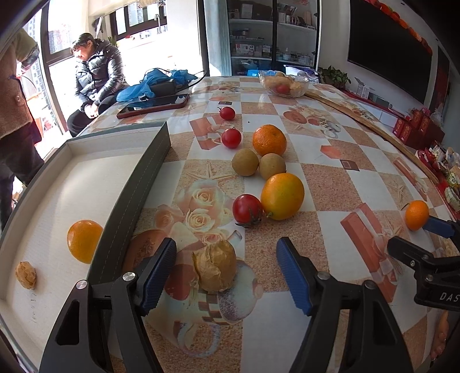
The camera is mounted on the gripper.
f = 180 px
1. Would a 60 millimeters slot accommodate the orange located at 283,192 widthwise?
Yes.
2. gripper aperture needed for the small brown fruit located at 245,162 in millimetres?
24
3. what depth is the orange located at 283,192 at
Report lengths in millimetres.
120
